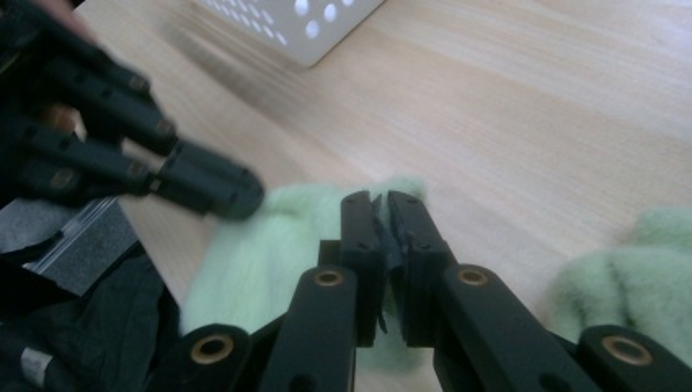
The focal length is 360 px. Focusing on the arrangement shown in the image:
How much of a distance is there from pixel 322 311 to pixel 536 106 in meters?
0.15

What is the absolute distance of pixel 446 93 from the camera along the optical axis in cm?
18.2

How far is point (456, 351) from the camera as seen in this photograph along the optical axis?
65 mm

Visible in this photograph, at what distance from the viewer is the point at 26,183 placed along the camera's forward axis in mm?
119

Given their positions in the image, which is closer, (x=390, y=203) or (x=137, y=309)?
(x=390, y=203)

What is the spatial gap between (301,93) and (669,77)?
178 millimetres

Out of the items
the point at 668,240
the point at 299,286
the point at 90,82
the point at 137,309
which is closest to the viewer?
the point at 299,286

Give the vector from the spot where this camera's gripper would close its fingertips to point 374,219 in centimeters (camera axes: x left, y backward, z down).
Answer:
(0.1, 1.5, 0.0)

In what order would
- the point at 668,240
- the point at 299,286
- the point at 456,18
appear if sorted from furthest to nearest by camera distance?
the point at 456,18, the point at 668,240, the point at 299,286

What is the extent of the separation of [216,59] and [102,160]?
16.7 cm

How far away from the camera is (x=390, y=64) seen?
20.5cm

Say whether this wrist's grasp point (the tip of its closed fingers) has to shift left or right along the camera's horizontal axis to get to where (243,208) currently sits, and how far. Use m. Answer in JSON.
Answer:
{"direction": "left", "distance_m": 0.052}

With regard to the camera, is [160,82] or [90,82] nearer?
[90,82]

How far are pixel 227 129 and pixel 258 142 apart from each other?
30 mm

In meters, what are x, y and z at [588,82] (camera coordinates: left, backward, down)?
(-0.109, -0.158, -0.051)

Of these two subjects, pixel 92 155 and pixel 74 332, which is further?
pixel 74 332

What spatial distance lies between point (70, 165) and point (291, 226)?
0.08 m

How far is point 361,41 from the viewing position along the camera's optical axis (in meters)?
0.22

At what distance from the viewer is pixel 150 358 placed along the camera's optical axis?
253mm

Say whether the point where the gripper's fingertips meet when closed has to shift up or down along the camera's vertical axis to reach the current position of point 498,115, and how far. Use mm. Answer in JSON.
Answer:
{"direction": "up", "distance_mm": 44}

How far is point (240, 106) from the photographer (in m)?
0.23

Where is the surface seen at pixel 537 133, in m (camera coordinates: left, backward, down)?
(-0.084, -0.155, -0.027)

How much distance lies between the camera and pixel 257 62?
0.25 meters

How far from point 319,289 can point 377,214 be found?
0.153ft

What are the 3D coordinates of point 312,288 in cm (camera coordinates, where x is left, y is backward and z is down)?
(0.6, -6.7, 1.7)

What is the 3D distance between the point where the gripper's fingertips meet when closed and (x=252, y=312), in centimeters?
6.2

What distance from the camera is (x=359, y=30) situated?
8.97 inches
